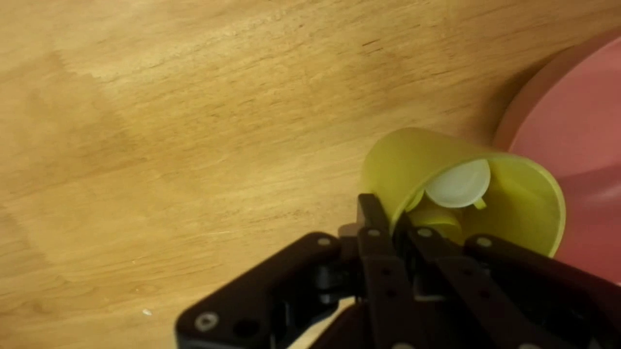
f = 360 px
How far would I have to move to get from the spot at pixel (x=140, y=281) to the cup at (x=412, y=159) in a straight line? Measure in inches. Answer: 12.3 inches
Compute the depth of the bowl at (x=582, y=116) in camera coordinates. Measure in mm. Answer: 248 millimetres
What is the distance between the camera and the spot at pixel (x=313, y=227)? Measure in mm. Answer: 312 millimetres
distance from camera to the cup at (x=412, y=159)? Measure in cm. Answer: 15.8 centimetres
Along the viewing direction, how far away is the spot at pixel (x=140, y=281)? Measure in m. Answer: 0.354 metres
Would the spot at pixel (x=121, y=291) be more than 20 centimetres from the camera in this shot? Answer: yes
